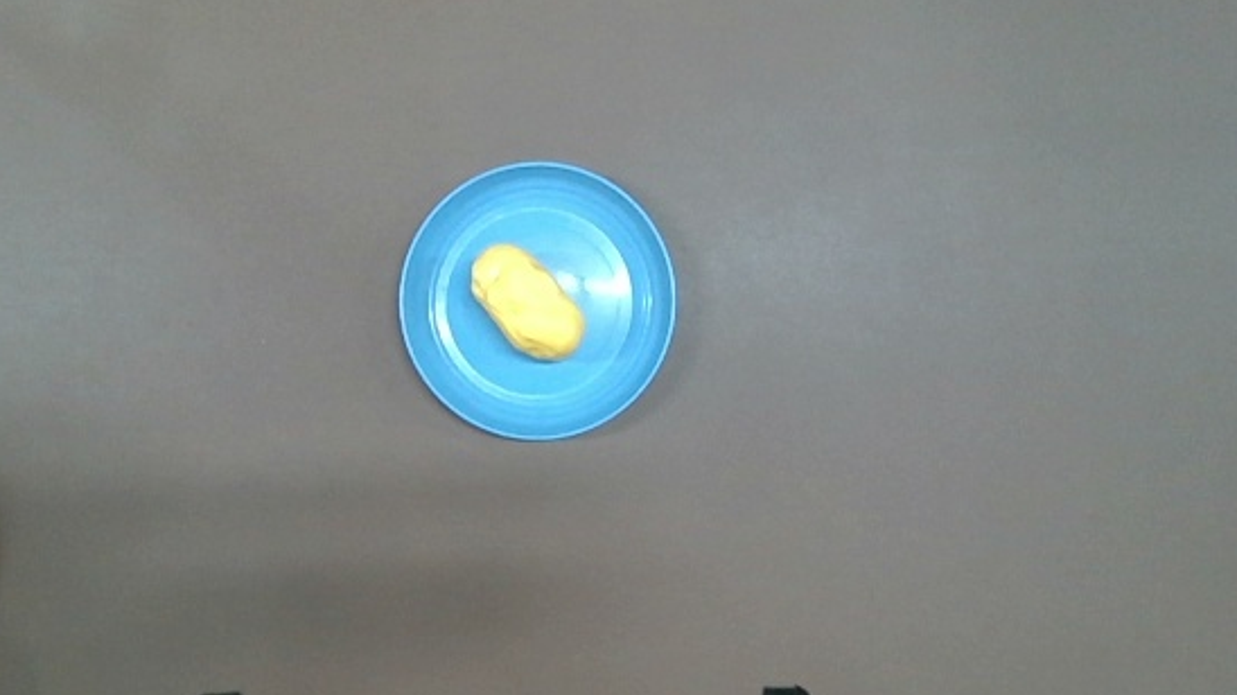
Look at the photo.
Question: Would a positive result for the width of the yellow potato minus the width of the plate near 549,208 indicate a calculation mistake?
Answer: yes

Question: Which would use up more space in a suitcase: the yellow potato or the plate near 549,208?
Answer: the plate

